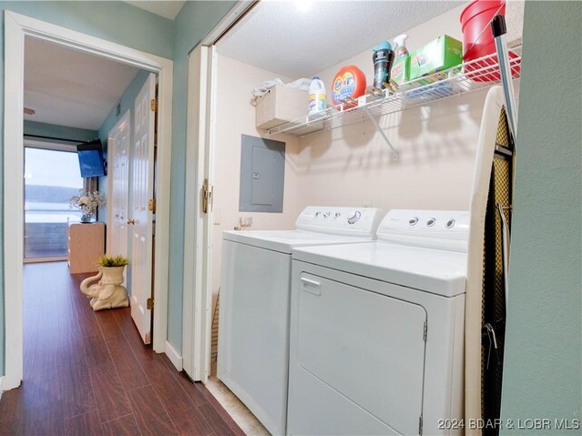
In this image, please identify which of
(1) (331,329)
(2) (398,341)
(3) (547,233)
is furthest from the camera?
(1) (331,329)

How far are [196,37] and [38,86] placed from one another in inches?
114

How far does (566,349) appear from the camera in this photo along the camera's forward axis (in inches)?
18.9

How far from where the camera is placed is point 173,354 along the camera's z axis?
203cm

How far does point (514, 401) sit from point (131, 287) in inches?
123

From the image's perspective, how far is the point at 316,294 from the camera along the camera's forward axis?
3.77ft

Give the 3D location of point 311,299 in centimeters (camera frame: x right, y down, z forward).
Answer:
(8, 32, 117)

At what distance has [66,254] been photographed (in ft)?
17.9

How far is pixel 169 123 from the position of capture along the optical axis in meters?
2.13

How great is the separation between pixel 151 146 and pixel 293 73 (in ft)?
4.25

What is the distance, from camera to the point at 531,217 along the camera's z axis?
0.52m

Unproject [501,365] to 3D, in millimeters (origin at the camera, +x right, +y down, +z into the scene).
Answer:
(619, 434, 880)

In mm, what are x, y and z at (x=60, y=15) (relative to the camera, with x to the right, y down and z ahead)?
(-1343, -1179, 1738)

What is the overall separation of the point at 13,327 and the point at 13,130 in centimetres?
109

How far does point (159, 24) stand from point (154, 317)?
2.08 meters

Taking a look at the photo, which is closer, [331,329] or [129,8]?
[331,329]

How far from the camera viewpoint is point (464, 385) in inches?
32.3

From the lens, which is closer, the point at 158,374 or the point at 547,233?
the point at 547,233

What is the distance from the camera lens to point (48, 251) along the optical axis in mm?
5388

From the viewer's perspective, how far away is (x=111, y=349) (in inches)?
86.4

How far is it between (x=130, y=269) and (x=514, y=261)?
10.6ft

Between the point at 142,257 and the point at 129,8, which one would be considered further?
the point at 142,257

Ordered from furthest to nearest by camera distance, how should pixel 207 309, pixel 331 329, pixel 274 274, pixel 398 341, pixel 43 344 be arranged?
pixel 43 344 → pixel 207 309 → pixel 274 274 → pixel 331 329 → pixel 398 341
